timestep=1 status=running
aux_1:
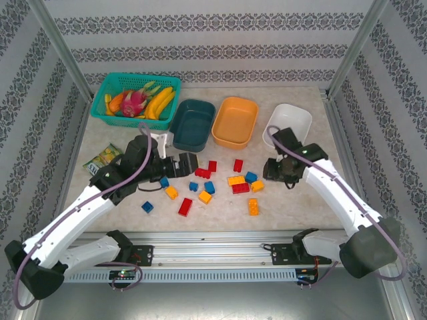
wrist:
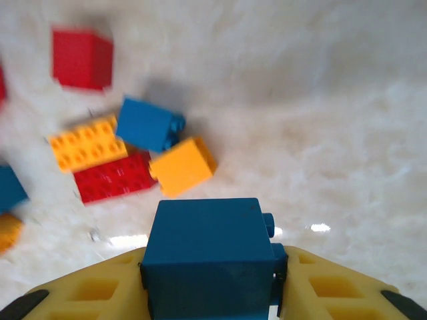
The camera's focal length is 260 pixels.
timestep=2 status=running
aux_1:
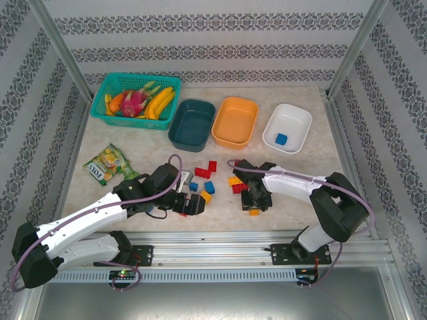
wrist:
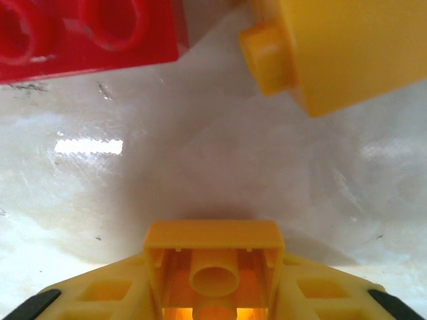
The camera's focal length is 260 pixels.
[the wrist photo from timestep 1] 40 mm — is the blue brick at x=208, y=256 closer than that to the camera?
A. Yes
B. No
B. No
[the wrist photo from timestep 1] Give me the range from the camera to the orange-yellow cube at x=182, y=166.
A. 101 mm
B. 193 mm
B. 193 mm
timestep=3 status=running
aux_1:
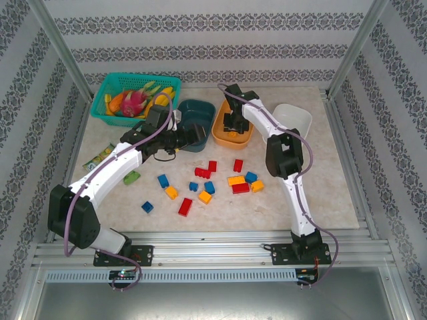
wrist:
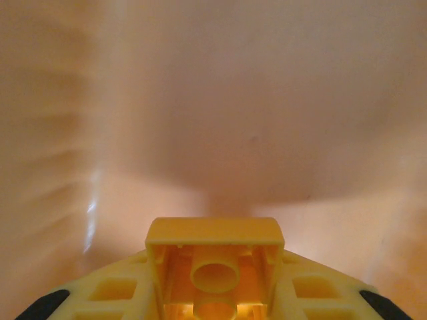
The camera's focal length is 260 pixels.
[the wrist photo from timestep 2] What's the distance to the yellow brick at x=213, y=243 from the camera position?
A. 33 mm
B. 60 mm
B. 60 mm
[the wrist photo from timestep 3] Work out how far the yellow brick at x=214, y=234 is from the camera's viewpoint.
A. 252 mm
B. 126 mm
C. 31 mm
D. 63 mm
D. 63 mm
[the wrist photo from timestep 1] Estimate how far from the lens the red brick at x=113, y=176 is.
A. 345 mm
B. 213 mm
B. 213 mm
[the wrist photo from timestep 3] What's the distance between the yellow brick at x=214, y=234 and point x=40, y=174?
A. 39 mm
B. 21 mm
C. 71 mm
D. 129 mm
C. 71 mm
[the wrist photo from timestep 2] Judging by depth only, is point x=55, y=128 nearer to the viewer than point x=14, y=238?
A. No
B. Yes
B. Yes
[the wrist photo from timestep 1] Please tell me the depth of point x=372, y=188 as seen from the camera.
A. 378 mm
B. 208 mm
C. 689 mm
B. 208 mm
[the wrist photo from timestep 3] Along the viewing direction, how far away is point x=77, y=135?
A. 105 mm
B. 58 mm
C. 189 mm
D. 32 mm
A. 105 mm
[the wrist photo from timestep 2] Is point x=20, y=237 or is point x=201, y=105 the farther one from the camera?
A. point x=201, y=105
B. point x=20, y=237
B. point x=20, y=237
